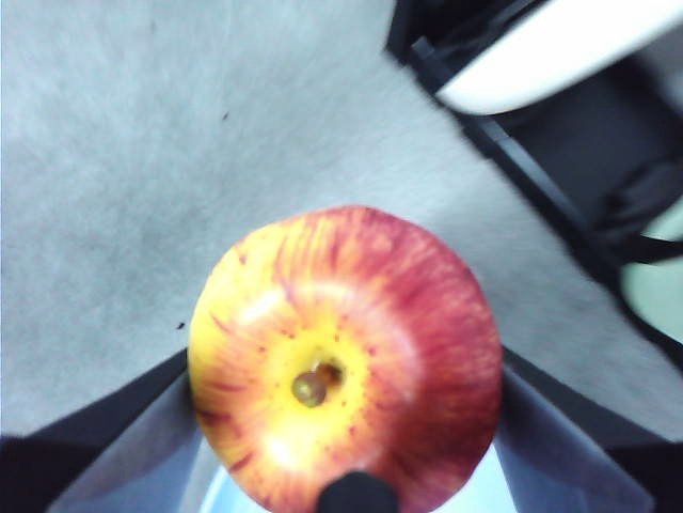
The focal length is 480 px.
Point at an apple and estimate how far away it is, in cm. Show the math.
Position in the image: (345, 353)
Endpoints: (189, 359), (501, 359)
Size in pixels = 501 - 189 = 312 px
Physical size ≈ 6.2 cm
Distance = focal length * physical size / size in pixels = 480 * 6.2 / 312 = 9.5 cm
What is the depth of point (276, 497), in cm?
8.9
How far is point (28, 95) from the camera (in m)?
0.272
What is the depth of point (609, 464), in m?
0.080
